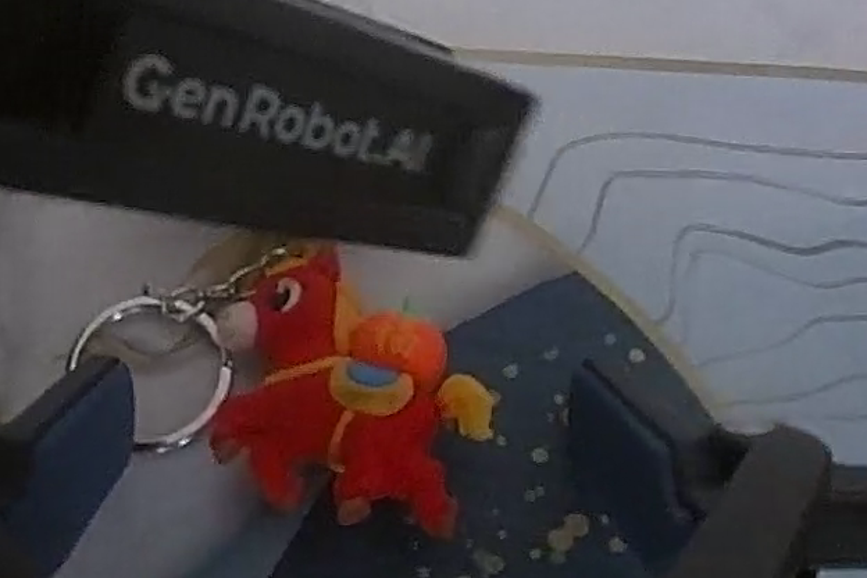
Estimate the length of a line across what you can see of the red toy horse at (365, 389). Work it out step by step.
Physical size ≈ 3.6 cm
Endpoints: (277, 506), (418, 320)
Size in the image = √((418 - 277)² + (506 - 320)²) = 233 px
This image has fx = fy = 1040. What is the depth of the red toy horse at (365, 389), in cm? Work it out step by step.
Depth = focal length · physical size / size in the image = 1040 · 3.6 / 233 = 16.1 cm
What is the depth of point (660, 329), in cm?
17.3
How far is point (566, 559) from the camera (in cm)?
14.8
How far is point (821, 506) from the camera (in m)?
0.08
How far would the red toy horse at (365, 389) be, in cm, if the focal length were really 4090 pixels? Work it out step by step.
Depth = focal length · physical size / size in the image = 4090 · 3.6 / 233 = 63.2 cm
